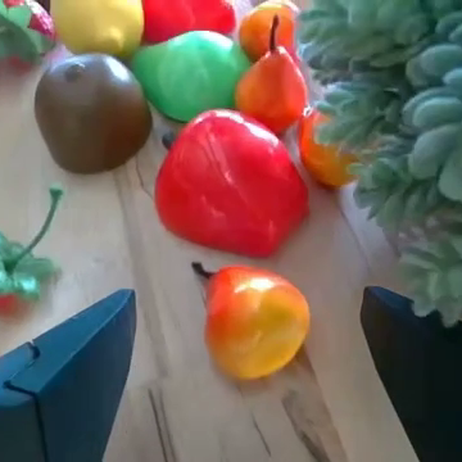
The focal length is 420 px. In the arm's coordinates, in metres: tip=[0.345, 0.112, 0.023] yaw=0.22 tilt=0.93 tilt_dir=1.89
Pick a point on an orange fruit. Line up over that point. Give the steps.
Orange fruit: at (256, 322)
Where the gripper would land: (258, 309)
Gap right in the picture ≈ -0.002 m
Gap up in the picture ≈ -0.003 m
Picture right, in the arm's axes = (cos(yaw), sin(yaw)) = (cos(0.22), sin(0.22)) = (0.976, 0.218)
Picture up, in the arm's axes = (-sin(yaw), cos(yaw)) = (-0.218, 0.976)
Move = gap right × picture right + gap up × picture up = -0.002 × (0.976, 0.218) + (-0.003) × (-0.218, 0.976) = (-0.001, -0.003) m
Goal = tip + move = (0.345, 0.112) + (-0.001, -0.003) = (0.344, 0.109) m
Distance to move = √((-0.001)² + (-0.003)²) = 0.003 m
Already lined up (within 0.02 m)? 0.003 < 0.02, so yes
